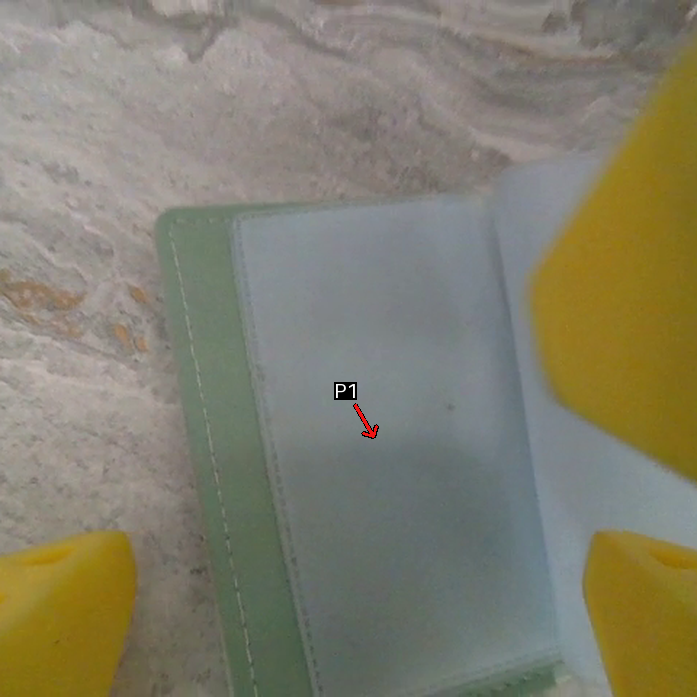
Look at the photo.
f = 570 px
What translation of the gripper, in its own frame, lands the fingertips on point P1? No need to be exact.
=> 3 millimetres right; 2 millimetres up; 34 millimetres forward.
